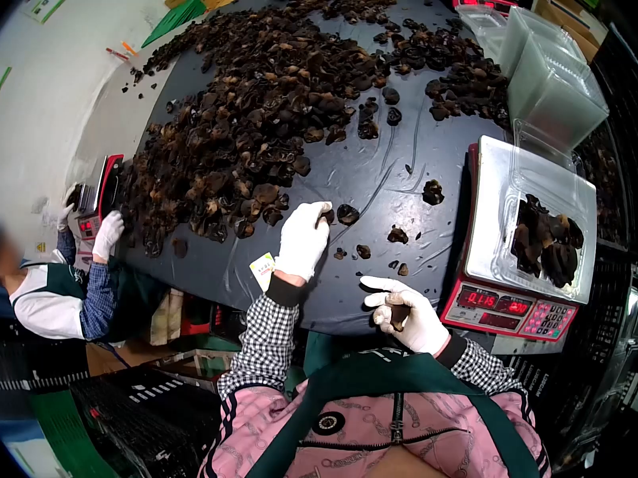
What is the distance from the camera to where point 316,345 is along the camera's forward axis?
482mm

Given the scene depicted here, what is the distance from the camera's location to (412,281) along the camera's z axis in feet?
1.333

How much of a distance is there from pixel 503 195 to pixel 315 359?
448 mm

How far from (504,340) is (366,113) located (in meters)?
0.534

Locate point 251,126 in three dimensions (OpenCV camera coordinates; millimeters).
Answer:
(-134, -223, 436)

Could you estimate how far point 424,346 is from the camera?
31.4 cm

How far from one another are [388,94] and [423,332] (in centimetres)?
46.0

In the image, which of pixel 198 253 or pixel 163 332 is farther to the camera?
pixel 163 332

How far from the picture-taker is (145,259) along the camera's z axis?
583 mm

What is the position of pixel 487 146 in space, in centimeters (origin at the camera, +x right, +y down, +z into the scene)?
(26.9, -14.5, 29.9)

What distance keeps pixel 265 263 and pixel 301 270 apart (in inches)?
5.76

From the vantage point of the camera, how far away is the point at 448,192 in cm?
40.9

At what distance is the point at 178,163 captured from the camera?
0.463m

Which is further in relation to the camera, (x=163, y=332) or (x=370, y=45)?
(x=163, y=332)

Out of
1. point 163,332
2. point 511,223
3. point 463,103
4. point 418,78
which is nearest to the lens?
point 511,223

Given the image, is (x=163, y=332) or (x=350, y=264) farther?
(x=163, y=332)

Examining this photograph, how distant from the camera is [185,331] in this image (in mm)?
985

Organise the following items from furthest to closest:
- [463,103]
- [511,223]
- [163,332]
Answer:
[163,332] > [463,103] > [511,223]

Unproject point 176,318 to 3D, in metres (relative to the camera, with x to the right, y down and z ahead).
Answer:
(-0.622, 0.352, 0.900)

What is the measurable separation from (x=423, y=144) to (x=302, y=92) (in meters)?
0.264

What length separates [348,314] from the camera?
0.433 metres

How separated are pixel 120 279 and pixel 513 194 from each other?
43.99 inches

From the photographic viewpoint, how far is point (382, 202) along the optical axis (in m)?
0.439
